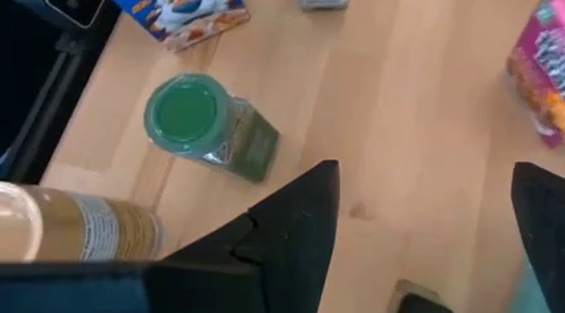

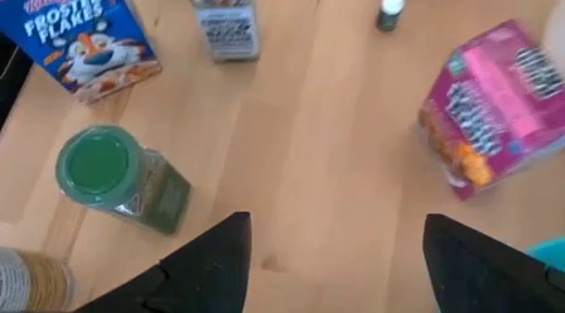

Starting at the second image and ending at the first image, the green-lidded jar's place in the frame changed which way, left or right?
right
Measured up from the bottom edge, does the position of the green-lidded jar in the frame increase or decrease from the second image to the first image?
increase
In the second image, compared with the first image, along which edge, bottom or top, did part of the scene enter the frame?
top
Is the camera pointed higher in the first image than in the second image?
no
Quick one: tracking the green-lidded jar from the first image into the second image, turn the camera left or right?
left
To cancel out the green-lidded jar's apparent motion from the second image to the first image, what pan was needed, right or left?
right
